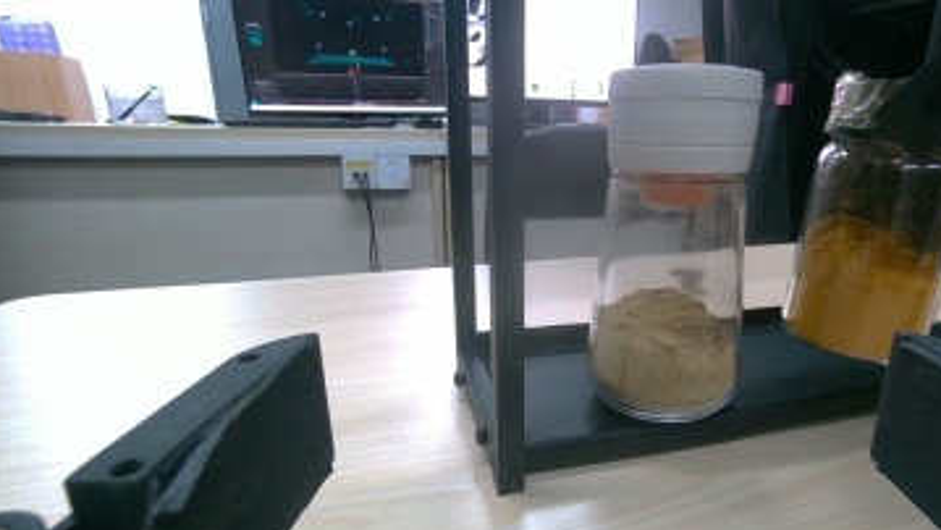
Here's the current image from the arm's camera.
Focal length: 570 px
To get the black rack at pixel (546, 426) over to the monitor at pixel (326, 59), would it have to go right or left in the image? left
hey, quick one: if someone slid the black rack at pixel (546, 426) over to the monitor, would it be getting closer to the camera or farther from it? farther
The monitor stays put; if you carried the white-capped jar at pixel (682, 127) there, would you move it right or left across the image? left
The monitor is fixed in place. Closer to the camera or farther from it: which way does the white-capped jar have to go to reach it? farther
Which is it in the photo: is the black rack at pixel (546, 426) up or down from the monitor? down
